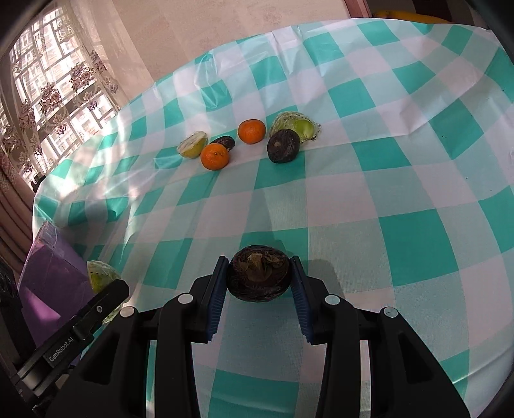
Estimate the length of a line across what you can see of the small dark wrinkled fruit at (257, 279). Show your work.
True span: about 3.3 cm
Endpoints: (256, 302), (261, 245)
Apparent span = sqrt((261 - 256)^2 + (302 - 245)^2) = 57 px
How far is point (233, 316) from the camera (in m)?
0.127
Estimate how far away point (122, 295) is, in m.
0.131
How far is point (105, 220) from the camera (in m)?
0.335
